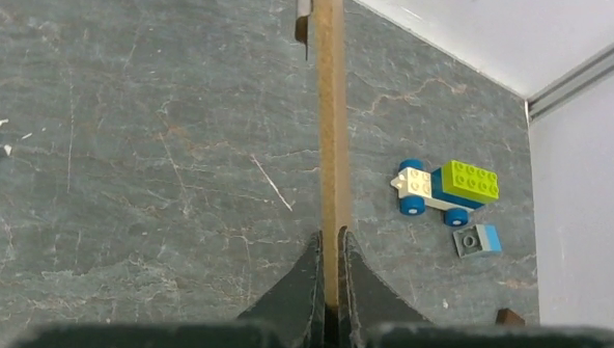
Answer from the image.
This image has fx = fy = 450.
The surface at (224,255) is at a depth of 404 mm.
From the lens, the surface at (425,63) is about 632 mm away.
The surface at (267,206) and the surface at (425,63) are 339 mm apart.
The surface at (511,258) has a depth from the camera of 550 mm.
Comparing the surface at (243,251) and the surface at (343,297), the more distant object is the surface at (243,251).
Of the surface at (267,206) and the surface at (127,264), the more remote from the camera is the surface at (267,206).
